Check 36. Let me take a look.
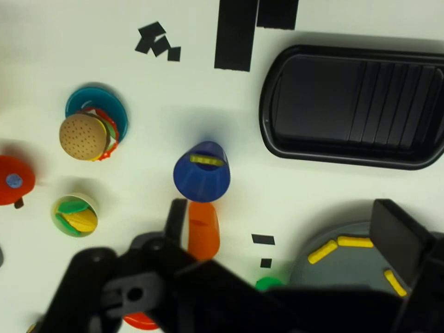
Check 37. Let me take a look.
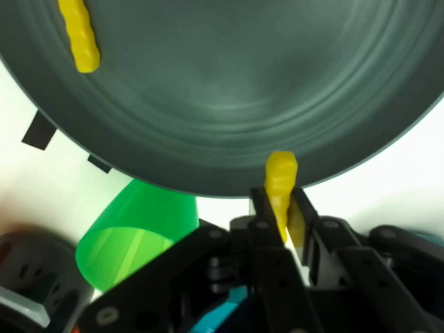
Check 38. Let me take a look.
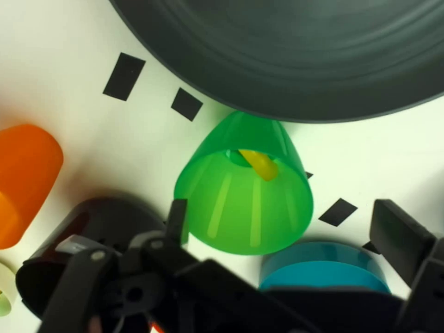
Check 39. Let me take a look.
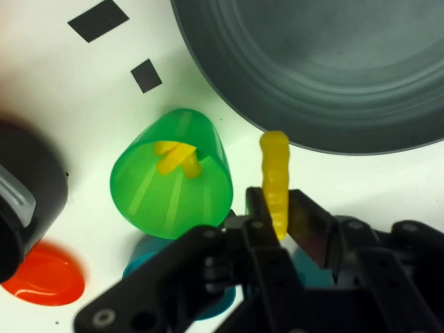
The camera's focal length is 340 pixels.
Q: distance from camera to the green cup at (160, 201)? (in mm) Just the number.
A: 252
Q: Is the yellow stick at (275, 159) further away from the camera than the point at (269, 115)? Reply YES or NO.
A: NO
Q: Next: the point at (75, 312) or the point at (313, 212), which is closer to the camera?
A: point at (313, 212)
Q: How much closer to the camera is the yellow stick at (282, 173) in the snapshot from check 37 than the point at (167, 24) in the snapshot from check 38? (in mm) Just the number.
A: 43
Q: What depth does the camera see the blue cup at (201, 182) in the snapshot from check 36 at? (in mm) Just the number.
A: 508
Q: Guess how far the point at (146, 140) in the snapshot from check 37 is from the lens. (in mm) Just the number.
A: 232
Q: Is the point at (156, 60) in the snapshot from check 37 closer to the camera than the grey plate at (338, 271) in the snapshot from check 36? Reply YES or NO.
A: YES
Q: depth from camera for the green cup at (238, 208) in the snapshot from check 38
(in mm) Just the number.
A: 240
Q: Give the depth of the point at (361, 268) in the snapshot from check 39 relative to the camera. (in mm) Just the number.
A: 95
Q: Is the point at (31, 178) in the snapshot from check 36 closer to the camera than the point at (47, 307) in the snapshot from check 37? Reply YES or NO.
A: NO
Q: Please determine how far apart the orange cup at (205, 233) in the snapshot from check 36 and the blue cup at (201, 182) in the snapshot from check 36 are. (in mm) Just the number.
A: 80
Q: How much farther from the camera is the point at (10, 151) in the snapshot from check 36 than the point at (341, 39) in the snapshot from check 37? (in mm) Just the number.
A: 370
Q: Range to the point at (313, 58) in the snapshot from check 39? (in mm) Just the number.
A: 241
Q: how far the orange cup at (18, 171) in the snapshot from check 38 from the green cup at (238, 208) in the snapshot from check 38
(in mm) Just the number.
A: 155
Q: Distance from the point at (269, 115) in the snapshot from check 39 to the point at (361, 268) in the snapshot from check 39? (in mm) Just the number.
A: 169
